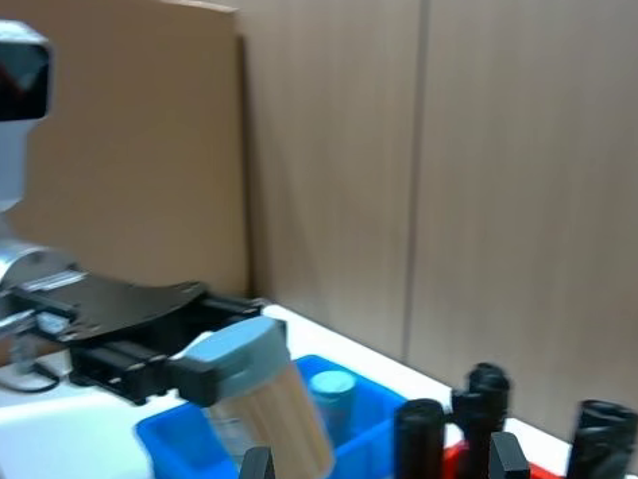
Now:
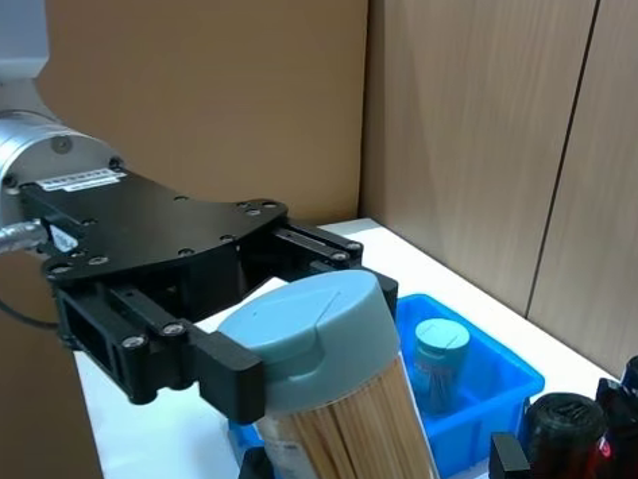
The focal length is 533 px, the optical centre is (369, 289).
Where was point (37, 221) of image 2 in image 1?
[30, 311]
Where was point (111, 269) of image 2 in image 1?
[106, 330]
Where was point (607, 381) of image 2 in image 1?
[455, 392]
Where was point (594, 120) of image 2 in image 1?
[430, 204]
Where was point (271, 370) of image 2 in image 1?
[220, 373]
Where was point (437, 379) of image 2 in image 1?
[334, 421]
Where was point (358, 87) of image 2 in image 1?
[239, 186]
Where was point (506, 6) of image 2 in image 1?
[354, 121]
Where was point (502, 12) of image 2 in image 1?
[352, 126]
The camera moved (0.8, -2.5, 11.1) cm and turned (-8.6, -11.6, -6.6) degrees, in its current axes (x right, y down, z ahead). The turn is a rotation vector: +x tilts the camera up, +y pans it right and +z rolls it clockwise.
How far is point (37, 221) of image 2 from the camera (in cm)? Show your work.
Same point in image 1: (30, 311)
Lens distortion: small
Corrected for the turn = (30, 311) rotated by (8.6, 11.6, 6.6) degrees = (168, 202)
Parallax in x = 168 - 37 = 131 px
Pixels from centre = 168 - 369 = -201 px
Depth = (focal length * move right - pixels from centre * move ahead) / parallax = (533 * 0.8 - (-201) * 11.1) / 131 = (426.4 - (-2231.1)) / 131 = 2657.5 / 131 = 20.3 cm
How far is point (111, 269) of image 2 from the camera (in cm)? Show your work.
Same point in image 1: (106, 330)
Lens distortion: small
Corrected for the turn = (106, 330) rotated by (8.6, 11.6, 6.6) degrees = (231, 227)
Parallax in x = 231 - 111 = 120 px
Pixels from centre = 231 - 369 = -138 px
Depth = (focal length * move right - pixels from centre * move ahead) / parallax = (533 * 0.8 - (-138) * 11.1) / 120 = (426.4 - (-1531.8)) / 120 = 1958.2 / 120 = 16.3 cm
